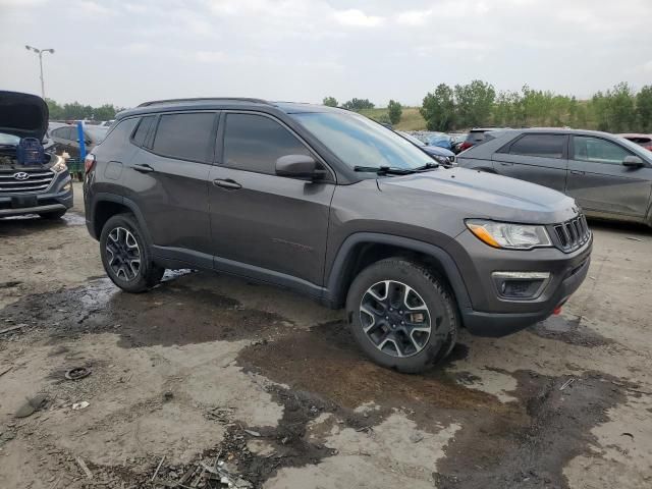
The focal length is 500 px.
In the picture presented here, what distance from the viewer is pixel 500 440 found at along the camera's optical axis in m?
2.66

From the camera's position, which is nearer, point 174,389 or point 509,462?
point 509,462

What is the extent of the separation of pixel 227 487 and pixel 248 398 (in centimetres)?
75

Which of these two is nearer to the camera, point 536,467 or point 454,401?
point 536,467

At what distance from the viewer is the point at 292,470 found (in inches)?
94.6

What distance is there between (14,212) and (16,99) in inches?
71.0

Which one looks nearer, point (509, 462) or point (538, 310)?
point (509, 462)

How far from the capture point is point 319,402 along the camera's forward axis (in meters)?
2.98

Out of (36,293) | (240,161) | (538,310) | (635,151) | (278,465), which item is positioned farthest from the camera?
(635,151)

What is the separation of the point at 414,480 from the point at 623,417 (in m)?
1.41

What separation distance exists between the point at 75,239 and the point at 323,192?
5.09m

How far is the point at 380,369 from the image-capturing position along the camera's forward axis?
133 inches

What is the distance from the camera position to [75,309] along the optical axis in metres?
4.52

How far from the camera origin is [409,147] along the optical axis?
4.41 metres

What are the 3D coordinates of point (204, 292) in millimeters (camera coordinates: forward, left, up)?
(4895, 1183, -470)

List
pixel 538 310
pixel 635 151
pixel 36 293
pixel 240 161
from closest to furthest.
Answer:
pixel 538 310, pixel 240 161, pixel 36 293, pixel 635 151

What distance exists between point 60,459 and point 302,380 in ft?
4.57

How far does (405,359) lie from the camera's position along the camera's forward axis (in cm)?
327

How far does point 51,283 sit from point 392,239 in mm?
3872

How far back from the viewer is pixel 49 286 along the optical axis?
16.8 ft

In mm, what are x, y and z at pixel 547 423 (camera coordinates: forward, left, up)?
(2830, -1245, -1004)

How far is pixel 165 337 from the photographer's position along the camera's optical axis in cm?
389

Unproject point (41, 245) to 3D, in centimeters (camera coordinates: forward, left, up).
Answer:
(685, 387, -1)
